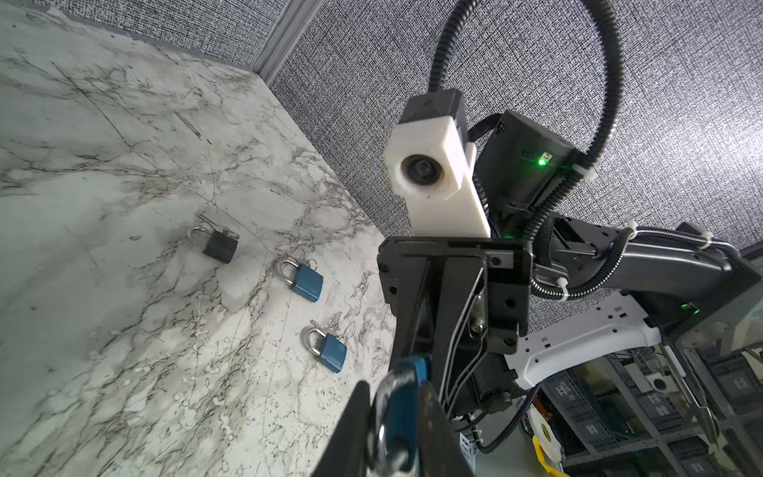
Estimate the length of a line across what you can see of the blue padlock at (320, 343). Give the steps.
Actual span ~ 6.1 cm
Edges: (306, 333), (343, 361)
Apparent span = sqrt((343 - 306)**2 + (361 - 333)**2) = 46 px
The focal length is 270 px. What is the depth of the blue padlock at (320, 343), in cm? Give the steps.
Distance from the camera = focal length * actual span / apparent span = 270 * 6.1 / 46 = 35.8 cm
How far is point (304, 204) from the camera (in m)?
0.498
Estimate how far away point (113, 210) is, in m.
0.258
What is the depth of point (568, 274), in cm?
25.6
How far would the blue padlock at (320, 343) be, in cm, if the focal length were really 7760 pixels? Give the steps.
Distance from the camera = focal length * actual span / apparent span = 7760 * 6.1 / 46 = 1029.0 cm
